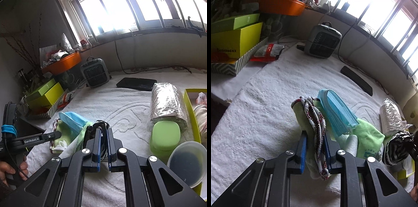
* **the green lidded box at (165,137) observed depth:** 4.6 in
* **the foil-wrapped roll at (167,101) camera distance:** 6.3 in
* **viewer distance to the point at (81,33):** 22.5 in
